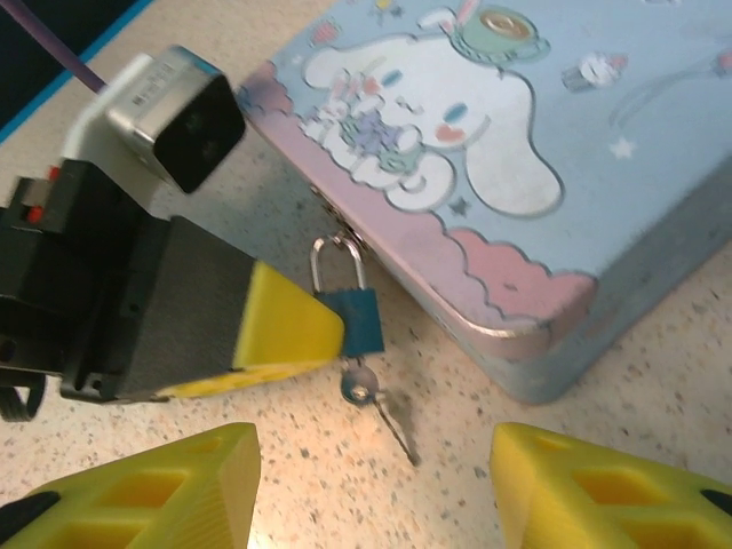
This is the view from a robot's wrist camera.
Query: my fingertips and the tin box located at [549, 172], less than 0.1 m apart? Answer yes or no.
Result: yes
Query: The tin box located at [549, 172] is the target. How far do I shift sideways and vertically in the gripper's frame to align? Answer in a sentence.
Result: Go 0.045 m to the right and 0.046 m up.
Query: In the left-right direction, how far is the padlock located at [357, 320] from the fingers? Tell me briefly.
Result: Roughly 0.005 m to the left.
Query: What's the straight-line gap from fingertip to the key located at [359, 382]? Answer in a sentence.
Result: It measures 0.070 m.
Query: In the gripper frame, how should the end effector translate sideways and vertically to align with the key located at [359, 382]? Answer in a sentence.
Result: The sideways and vertical offset from the gripper's axis to the key located at [359, 382] is 0.005 m to the left and 0.033 m down.
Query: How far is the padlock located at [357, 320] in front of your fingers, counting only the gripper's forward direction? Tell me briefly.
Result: 0.069 m along the approach axis.
